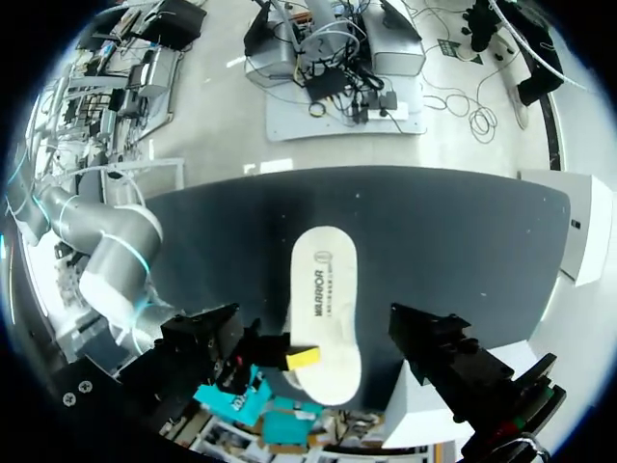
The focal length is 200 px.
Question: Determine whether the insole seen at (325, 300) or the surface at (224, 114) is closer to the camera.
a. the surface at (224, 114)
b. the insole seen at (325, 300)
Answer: b

